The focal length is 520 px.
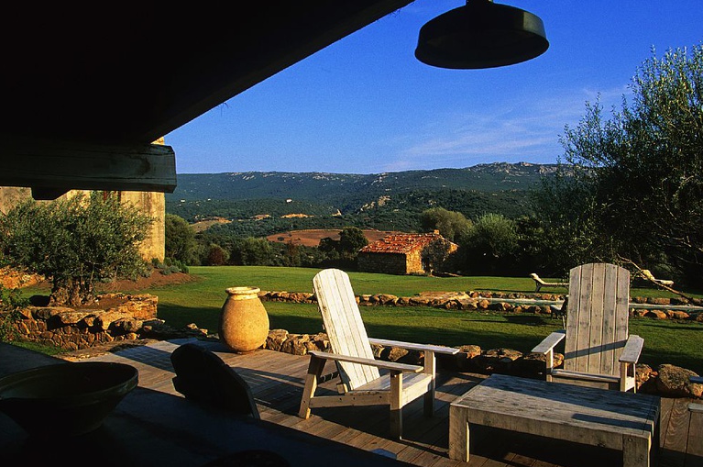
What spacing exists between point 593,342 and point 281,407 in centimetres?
269

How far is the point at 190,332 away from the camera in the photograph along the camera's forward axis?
7.76 m

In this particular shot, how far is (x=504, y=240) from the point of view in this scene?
70.0 ft

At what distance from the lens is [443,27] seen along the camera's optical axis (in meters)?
1.88

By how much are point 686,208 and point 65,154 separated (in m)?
5.89

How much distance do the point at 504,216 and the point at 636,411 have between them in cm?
2260

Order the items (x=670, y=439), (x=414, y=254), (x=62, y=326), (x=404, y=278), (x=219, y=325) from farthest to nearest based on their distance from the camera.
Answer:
(x=414, y=254) > (x=404, y=278) > (x=62, y=326) > (x=219, y=325) > (x=670, y=439)

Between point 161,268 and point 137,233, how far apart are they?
821cm

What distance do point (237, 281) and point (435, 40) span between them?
1611cm

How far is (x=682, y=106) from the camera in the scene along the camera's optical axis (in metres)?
5.58

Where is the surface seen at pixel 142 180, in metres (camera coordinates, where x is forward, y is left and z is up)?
(2.93, 1.18, 0.30)

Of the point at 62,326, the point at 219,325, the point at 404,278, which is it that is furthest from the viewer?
the point at 404,278

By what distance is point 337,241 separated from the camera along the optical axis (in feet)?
108

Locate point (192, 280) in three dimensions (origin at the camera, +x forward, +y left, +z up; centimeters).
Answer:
(1811, 557, -164)

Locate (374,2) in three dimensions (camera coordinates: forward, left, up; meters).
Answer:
(1.35, -0.06, 0.60)

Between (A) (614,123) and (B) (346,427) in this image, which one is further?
(A) (614,123)

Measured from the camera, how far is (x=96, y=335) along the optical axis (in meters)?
7.62

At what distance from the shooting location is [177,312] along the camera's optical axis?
11038 millimetres

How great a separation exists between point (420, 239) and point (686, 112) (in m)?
21.2

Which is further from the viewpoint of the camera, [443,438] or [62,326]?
[62,326]

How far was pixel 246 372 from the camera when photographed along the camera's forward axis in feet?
17.7

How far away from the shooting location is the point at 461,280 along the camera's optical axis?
18.3 m

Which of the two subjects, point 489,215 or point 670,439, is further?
point 489,215
